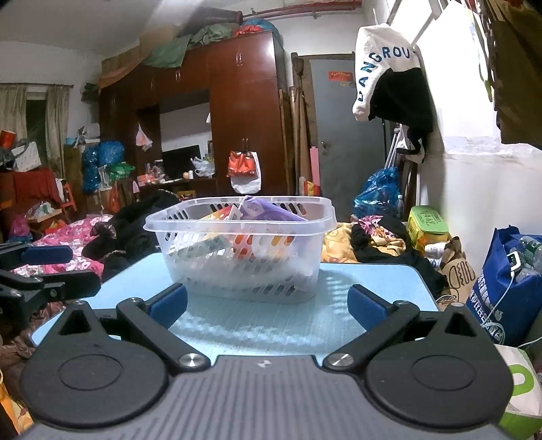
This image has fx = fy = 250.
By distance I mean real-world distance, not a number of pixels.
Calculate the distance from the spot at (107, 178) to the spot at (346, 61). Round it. 309 centimetres.
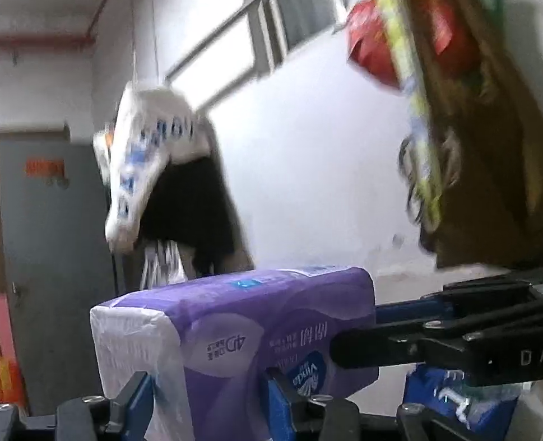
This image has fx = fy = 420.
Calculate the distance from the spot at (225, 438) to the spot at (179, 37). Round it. 192 centimetres.
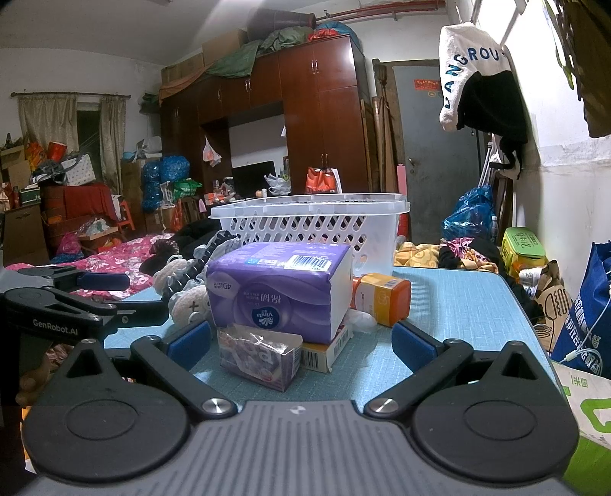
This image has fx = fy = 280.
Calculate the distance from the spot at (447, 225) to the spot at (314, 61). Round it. 198 centimetres.
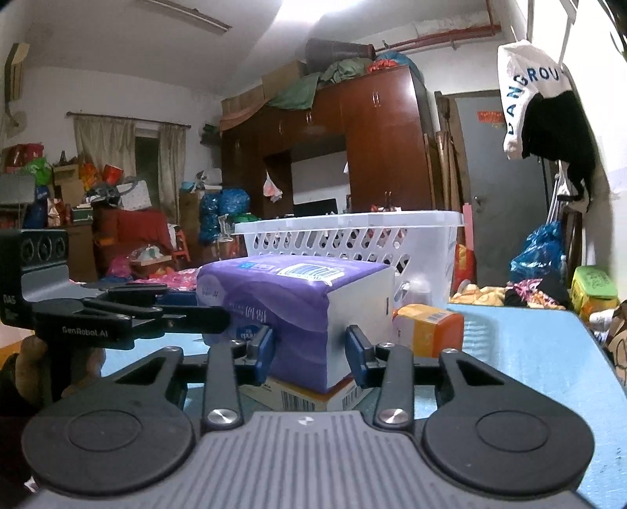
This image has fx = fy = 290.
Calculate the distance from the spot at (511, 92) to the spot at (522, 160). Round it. 148 centimetres.
